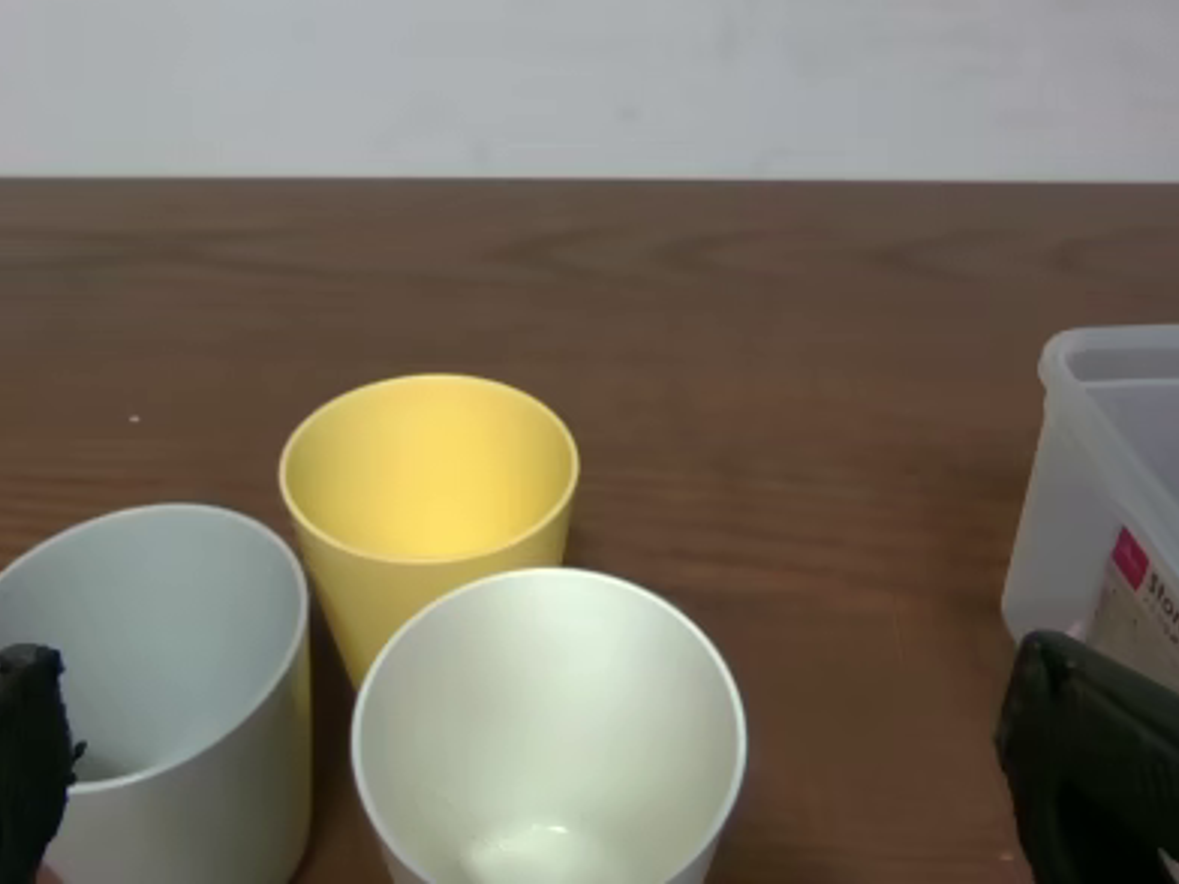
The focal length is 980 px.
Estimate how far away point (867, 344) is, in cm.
45.2
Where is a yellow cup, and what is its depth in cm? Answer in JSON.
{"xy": [431, 464], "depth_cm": 29.5}
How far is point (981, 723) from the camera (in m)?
0.282
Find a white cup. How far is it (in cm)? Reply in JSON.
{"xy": [551, 735], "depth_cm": 23.6}
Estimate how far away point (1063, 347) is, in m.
0.281
